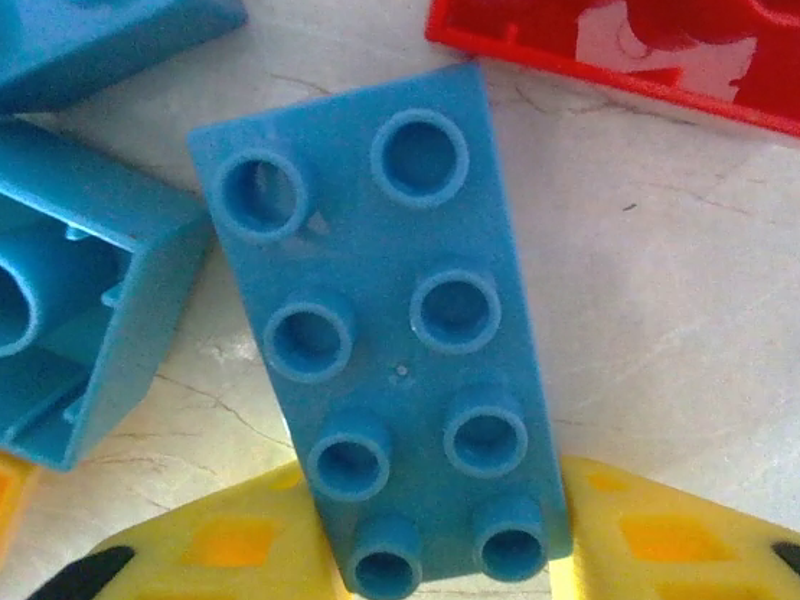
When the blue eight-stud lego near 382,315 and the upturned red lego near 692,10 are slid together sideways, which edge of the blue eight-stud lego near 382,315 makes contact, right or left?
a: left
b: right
b

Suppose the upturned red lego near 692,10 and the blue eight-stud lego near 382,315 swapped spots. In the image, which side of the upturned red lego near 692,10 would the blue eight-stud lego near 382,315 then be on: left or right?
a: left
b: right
b

